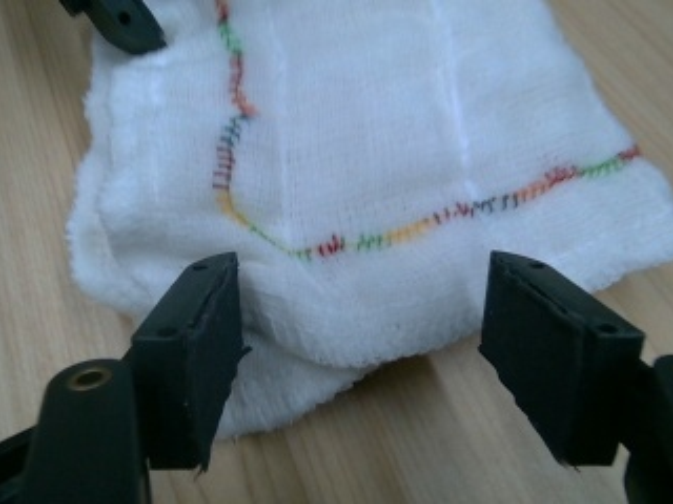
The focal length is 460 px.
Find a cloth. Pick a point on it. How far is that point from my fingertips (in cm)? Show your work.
Where the fingertips would meet: at (359, 278), depth: about 11.2 cm
Cloth: at (358, 141), depth: about 11.6 cm
Ahead = object depth - fingertip depth = 11.6 - 11.2 = 0.4 cm
Right of the fingertips: about 0.0 cm
Down from the fingertips: about -3.4 cm
Distance = sqrt(ahead^2 + right^2 + down^2) = sqrt(0.4^2 + 0.0^2 + (-3.4)^2) = 3.4 cm
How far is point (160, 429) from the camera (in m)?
0.064
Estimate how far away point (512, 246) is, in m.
0.114
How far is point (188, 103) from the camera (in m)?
0.109
